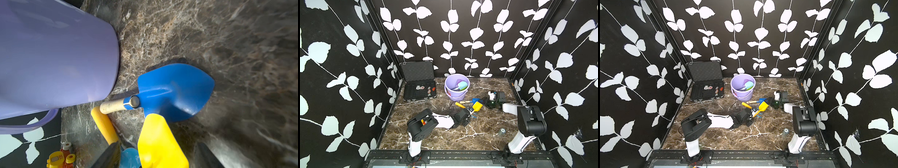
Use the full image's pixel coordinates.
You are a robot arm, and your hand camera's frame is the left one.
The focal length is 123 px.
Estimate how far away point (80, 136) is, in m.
0.398
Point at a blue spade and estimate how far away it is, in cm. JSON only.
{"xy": [173, 90], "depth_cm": 13.4}
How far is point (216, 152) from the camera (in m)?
0.108
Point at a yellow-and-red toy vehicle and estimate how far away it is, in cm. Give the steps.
Pixel: (60, 160)
Endpoints: (48, 157), (74, 160)
Size in the image = √((74 - 48)² + (160 - 157)²) = 26 px
Physical size ≈ 8.7 cm
Depth = focal length × physical size / size in the image = 123 × 8.7 / 26 = 41.2 cm
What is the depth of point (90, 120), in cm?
33.3
